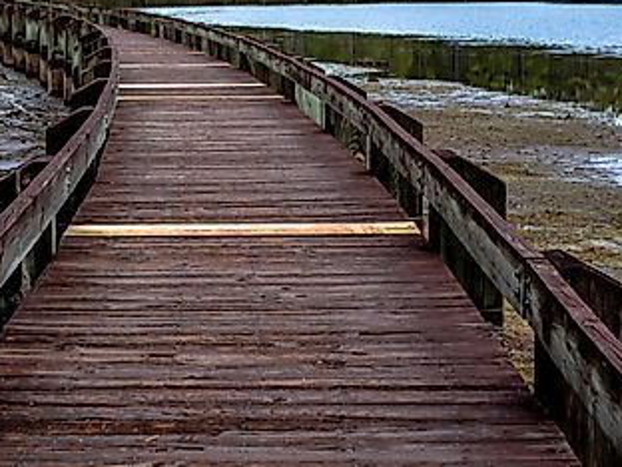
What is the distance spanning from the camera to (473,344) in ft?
20.6

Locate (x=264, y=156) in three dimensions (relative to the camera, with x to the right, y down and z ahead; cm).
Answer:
(-45, -73, 1230)

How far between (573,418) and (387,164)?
228 inches

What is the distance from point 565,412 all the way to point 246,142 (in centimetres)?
851

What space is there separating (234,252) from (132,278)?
97cm

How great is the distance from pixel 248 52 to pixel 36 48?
8.93m

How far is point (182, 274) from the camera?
769cm

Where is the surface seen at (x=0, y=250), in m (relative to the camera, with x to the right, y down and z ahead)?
(-1.33, 0.07, 5.52)

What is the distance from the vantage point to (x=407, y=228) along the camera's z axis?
904cm

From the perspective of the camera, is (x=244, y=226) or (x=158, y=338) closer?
(x=158, y=338)

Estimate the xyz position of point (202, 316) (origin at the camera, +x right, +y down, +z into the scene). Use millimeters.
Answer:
(-568, 429, 6773)

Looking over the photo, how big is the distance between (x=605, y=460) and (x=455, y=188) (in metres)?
2.76

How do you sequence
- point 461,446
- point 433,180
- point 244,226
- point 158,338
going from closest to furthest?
point 461,446
point 158,338
point 433,180
point 244,226

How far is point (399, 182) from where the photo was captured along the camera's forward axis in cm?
979

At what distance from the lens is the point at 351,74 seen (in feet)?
108

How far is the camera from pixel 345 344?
6.31 metres

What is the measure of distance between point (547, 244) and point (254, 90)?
6232 millimetres

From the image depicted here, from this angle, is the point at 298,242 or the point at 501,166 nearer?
the point at 298,242

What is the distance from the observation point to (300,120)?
594 inches

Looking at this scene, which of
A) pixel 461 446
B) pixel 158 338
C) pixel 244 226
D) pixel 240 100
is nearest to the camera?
pixel 461 446

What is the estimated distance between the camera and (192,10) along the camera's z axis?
67.6 metres

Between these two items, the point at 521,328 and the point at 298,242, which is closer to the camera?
the point at 298,242

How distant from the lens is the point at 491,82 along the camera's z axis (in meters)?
32.5
